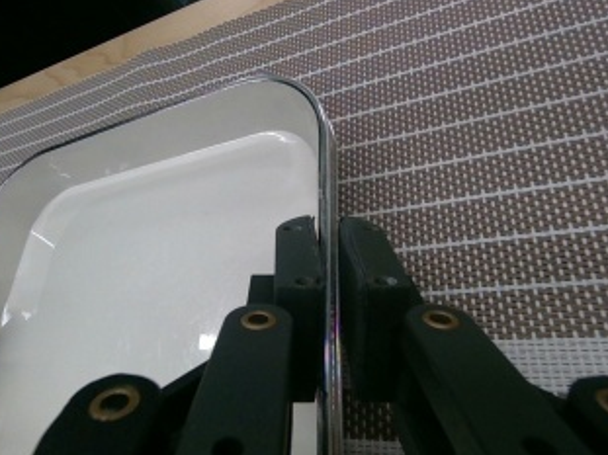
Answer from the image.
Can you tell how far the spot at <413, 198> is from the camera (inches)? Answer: It's roughly 4.9in from the lens.
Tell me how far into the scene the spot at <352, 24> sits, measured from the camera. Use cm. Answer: Maybe 16.5cm.
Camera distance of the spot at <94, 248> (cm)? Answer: Estimated at 16.7cm.
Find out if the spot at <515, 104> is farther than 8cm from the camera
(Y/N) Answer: Y
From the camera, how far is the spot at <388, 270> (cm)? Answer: Its depth is about 7.8cm.
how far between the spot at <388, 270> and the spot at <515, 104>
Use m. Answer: Looks like 0.077m.
